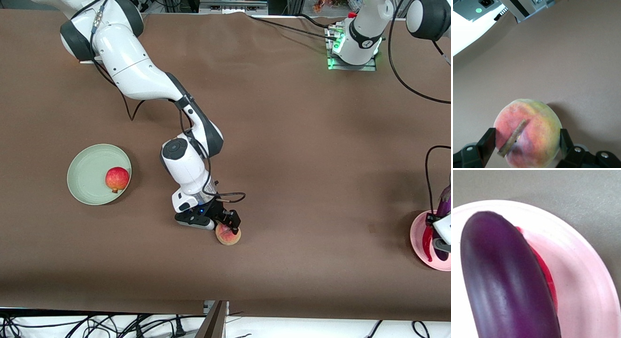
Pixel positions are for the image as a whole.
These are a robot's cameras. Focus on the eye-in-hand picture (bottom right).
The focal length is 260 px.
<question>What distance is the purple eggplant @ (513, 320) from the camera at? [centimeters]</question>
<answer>Around 11.6 centimeters.</answer>
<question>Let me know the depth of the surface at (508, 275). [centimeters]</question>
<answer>Close to 11.9 centimeters.</answer>
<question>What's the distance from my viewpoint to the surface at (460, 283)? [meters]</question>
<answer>The depth is 0.237 meters.</answer>
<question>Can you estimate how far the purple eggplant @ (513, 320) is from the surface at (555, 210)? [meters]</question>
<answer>Around 0.126 meters.</answer>
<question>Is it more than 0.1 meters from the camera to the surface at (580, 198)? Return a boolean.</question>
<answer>true</answer>
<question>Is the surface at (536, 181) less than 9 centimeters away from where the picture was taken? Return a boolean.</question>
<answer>false</answer>
